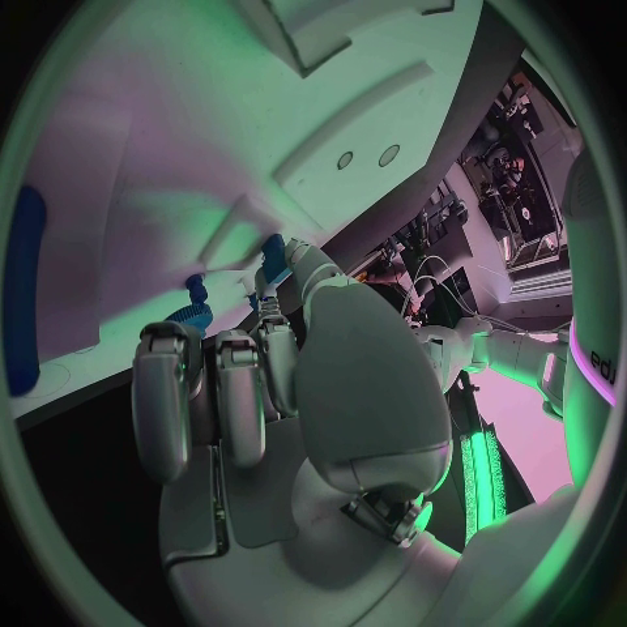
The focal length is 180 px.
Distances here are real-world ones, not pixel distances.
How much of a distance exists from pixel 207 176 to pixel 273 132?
0.034m

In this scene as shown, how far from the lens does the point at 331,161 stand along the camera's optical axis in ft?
0.292

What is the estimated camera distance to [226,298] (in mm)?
188

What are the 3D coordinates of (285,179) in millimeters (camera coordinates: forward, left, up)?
(86, 13, 59)

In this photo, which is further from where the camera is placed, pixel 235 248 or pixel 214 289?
pixel 214 289

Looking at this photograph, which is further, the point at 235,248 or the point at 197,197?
the point at 235,248

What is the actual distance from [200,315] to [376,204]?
0.819 ft

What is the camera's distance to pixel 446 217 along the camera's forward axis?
3.470 feet

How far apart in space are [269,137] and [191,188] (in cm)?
4.0

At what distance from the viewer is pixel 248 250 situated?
123 millimetres

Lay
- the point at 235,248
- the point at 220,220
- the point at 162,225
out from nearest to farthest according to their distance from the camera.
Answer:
1. the point at 162,225
2. the point at 220,220
3. the point at 235,248

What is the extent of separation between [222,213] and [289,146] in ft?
0.152

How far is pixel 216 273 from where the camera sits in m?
0.133

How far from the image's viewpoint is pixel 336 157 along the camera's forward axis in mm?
88

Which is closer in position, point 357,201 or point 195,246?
point 195,246

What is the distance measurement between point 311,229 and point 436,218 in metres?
1.460

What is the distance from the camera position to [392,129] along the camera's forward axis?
0.278ft

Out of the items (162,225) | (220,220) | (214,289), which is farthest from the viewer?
(214,289)

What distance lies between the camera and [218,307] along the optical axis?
196 millimetres

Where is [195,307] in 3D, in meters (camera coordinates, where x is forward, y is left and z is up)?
(0.145, 0.106, 0.004)

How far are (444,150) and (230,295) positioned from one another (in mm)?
342

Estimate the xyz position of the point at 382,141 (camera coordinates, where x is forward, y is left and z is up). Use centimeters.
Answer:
(9.2, -5.0, 9.3)

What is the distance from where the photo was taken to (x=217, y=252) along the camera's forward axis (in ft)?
0.329
